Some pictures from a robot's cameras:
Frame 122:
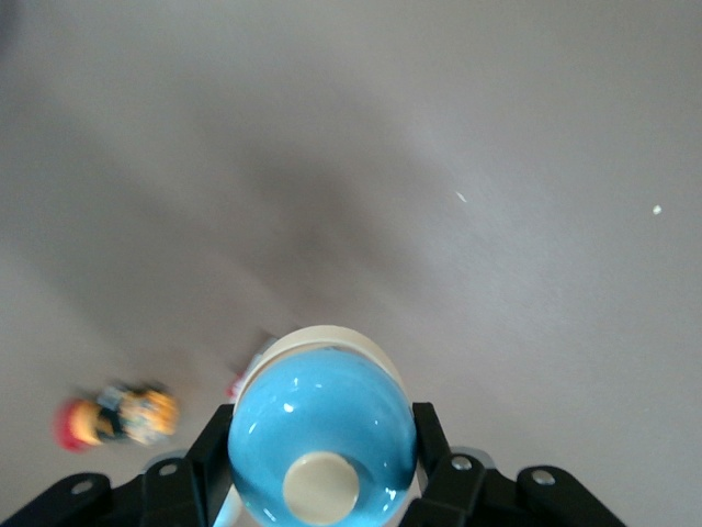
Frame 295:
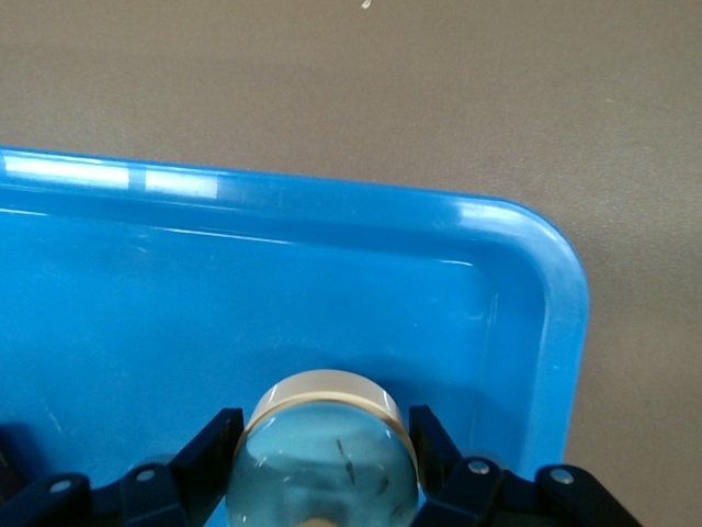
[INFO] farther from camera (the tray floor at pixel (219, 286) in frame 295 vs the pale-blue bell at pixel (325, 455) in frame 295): The tray floor.
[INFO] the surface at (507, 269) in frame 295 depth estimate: 149 millimeters.
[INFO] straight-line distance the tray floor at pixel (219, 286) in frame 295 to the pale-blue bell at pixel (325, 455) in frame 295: 88 millimeters.
